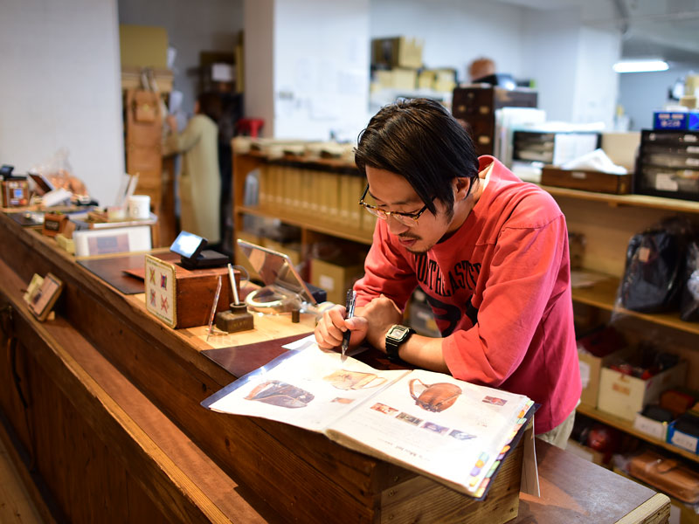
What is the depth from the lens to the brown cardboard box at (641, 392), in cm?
274.0
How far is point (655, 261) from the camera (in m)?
2.576
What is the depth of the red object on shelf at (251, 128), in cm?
572.3
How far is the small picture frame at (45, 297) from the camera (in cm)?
236.5
